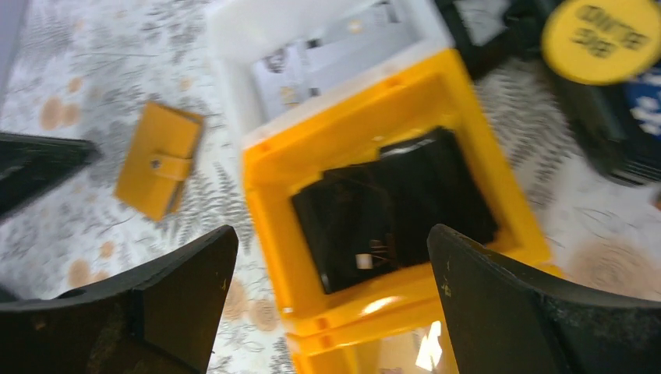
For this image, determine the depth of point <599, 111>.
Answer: About 6.8 in from the camera.
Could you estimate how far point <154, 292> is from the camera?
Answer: Its depth is about 3.3 in.
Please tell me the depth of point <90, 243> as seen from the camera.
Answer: 15.3 in from the camera.
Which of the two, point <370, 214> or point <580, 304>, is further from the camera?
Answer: Point <370, 214> is further.
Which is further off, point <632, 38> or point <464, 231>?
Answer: point <464, 231>
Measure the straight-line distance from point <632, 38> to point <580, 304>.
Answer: Best guess: 7.0 in.
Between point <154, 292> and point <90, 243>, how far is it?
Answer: Just about 15.3 in.
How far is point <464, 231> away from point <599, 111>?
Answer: Somewhere around 4.1 in.
